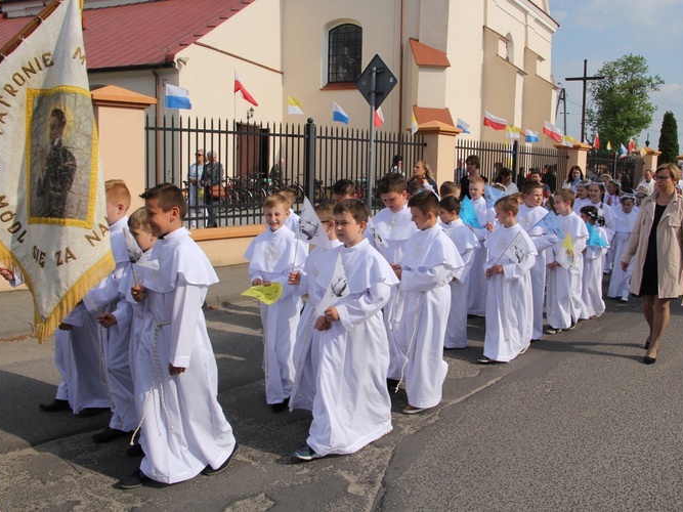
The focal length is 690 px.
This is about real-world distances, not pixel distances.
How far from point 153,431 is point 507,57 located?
2829cm

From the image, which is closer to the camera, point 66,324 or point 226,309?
point 66,324

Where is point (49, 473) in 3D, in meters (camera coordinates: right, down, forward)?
(-1.82, 1.36, 4.32)

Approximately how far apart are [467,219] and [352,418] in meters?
5.18

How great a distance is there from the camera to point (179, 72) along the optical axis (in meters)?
19.7

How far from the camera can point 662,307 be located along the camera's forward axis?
281 inches

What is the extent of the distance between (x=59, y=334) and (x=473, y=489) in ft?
10.7

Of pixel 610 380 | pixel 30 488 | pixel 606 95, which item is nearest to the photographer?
pixel 30 488

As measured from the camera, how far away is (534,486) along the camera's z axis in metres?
4.14

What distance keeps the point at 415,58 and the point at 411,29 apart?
154 cm

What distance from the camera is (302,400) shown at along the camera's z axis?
5.37 m

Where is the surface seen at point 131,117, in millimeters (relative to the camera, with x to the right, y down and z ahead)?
(-3067, -2027, 10105)

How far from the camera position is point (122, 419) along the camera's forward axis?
481cm

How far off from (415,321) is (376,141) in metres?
9.16

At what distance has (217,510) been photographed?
3.83 meters

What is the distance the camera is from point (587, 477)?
4.28 metres

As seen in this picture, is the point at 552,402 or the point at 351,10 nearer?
the point at 552,402

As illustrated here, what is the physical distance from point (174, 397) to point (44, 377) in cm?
266

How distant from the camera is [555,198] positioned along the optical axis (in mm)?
8724

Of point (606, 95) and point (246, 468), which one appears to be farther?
point (606, 95)

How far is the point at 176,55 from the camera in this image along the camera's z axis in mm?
19392

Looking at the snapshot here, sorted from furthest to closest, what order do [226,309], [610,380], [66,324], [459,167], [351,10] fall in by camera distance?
1. [351,10]
2. [459,167]
3. [226,309]
4. [610,380]
5. [66,324]

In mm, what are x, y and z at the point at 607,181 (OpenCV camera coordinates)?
(5145, -1435, 13333)
